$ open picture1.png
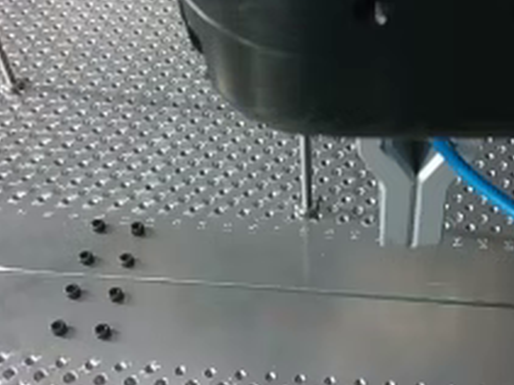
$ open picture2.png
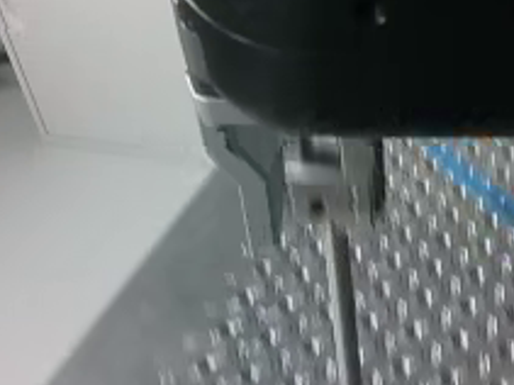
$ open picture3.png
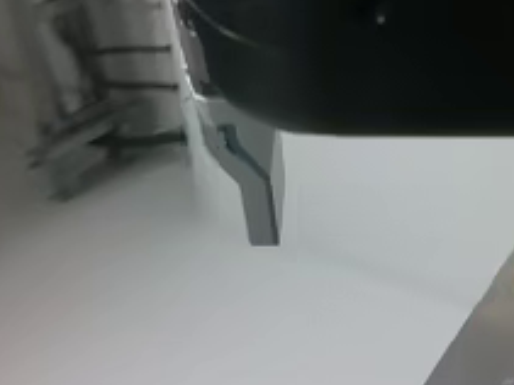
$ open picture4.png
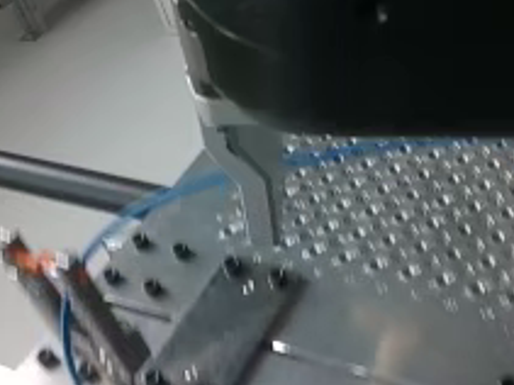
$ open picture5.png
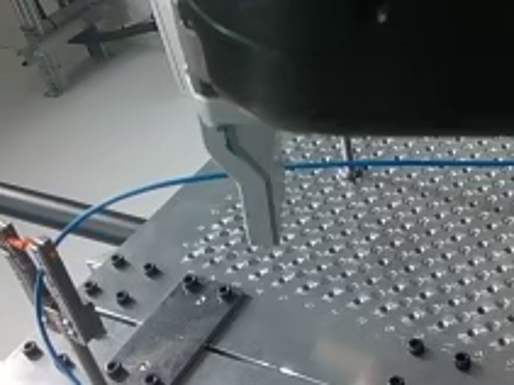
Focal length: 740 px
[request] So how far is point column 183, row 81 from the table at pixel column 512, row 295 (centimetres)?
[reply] 184.2
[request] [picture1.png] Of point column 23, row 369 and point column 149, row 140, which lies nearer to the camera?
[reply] point column 23, row 369
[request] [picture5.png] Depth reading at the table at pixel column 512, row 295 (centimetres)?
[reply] 46.8
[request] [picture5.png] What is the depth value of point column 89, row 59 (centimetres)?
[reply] 256.8
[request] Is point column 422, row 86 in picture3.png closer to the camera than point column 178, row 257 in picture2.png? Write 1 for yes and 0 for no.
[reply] 1
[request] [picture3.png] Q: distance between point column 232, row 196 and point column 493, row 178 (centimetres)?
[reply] 70.3
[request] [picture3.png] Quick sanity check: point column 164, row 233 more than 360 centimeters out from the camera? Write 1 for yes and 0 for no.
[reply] 0
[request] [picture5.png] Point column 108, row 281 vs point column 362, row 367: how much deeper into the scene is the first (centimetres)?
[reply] 11.3
